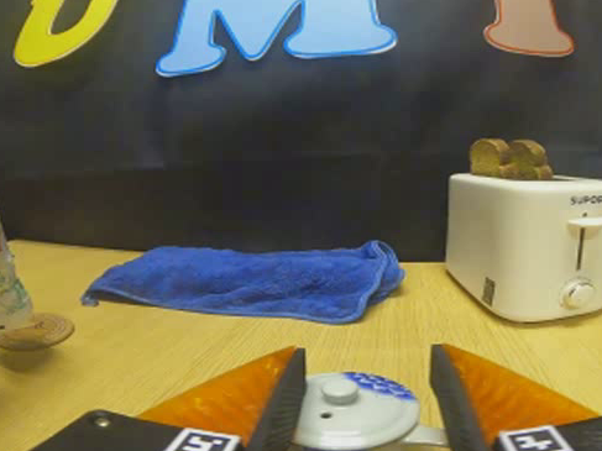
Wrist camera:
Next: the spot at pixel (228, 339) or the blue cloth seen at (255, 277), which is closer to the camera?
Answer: the spot at pixel (228, 339)
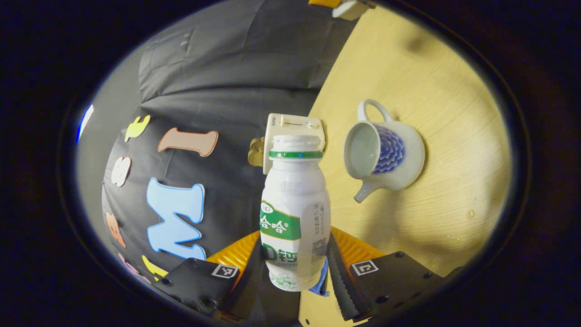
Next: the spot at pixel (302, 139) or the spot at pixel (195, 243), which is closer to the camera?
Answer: the spot at pixel (302, 139)
